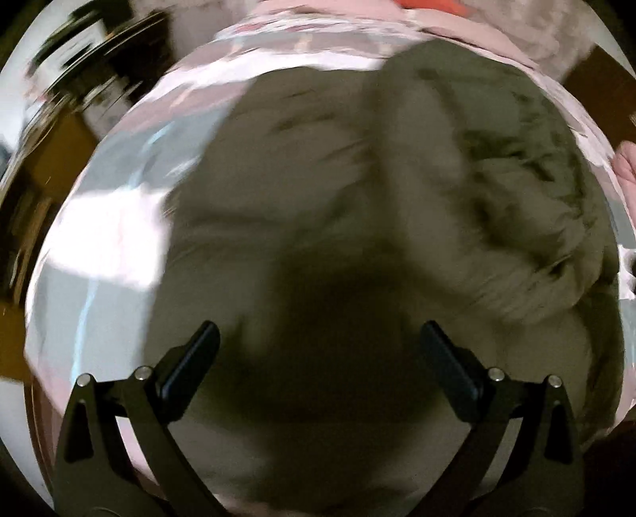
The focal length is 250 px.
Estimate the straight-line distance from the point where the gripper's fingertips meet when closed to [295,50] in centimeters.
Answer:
57.0

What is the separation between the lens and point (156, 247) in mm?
211

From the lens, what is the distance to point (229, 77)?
0.364 meters

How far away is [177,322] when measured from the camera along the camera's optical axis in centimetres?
14.6

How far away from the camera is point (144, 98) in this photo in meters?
0.386

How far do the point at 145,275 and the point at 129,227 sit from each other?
0.254ft

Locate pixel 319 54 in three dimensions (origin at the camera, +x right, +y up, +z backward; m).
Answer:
(0.004, 0.427, -0.394)

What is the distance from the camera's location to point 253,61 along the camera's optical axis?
391 millimetres

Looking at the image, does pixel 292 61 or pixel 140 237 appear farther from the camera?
pixel 292 61

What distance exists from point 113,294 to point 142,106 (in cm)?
44.7

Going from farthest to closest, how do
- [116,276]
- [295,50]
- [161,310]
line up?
[295,50] > [116,276] > [161,310]

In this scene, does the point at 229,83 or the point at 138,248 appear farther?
the point at 229,83

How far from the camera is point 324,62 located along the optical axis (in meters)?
0.370

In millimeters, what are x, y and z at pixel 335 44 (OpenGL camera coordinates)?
(43, 503, -426)

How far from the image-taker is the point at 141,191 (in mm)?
247

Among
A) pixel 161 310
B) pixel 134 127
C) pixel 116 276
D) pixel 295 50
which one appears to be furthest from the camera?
pixel 295 50

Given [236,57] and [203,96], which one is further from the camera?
[236,57]

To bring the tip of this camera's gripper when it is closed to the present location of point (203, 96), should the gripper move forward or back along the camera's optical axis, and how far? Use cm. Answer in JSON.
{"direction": "forward", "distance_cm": 20.7}

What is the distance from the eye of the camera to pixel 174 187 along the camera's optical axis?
0.802 feet

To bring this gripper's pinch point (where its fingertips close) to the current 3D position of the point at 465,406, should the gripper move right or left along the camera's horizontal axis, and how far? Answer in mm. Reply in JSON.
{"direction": "right", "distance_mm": 47}

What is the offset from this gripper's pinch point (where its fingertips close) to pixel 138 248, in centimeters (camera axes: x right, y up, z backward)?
(-19.4, 4.0, -8.1)

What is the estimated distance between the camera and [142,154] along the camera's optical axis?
28.0 cm

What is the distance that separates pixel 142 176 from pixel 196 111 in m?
0.143

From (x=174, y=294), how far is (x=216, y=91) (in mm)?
379

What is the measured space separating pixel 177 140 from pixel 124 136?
17.9 cm

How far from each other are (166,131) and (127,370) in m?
0.341

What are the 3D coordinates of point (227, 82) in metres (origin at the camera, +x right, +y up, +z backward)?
(-0.170, 0.323, -0.354)
